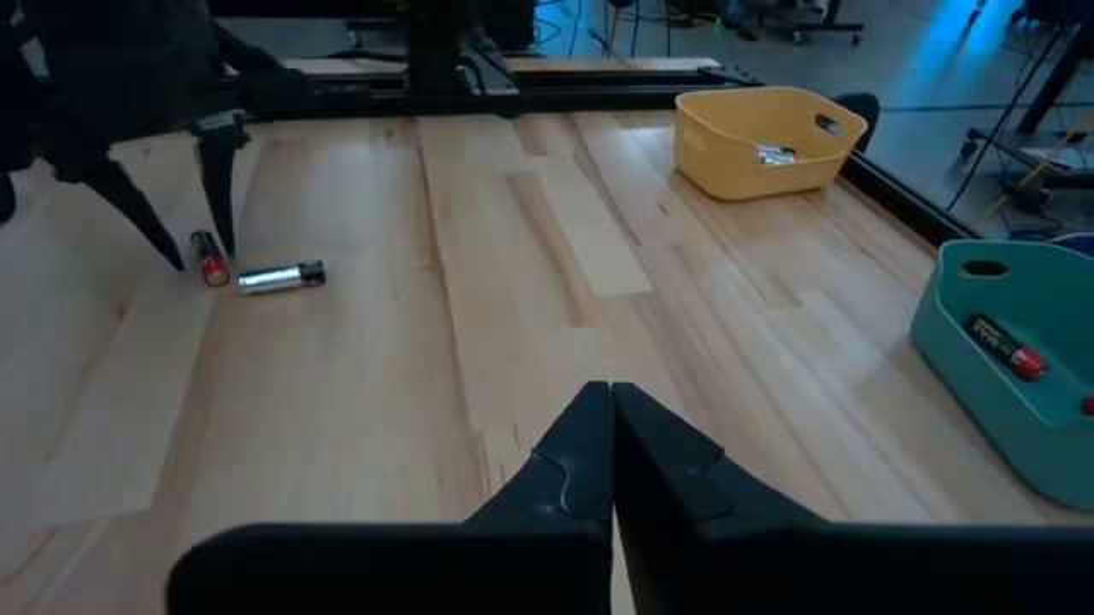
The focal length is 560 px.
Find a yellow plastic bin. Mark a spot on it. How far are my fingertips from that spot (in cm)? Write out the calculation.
Where the fingertips would meet: at (605, 405), depth ≈ 10.9 cm
Yellow plastic bin: at (742, 178), depth ≈ 45.5 cm
Forward = object depth - fingertip depth = 45.5 - 10.9 = 34.6 cm
Right of the fingertips ≈ 14.6 cm
Down from the fingertips ≈ -12.7 cm
Straight-line distance = √(forward² + right² + down²) = √(34.6² + 14.6² + (-12.7)²) = 39.6 cm
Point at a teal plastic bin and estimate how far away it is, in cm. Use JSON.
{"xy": [1012, 281], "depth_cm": 34.6}
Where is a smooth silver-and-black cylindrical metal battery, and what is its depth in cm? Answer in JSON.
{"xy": [282, 279], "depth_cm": 34.1}
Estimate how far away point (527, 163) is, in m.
0.502
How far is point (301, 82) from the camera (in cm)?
52.3
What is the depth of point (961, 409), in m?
0.310
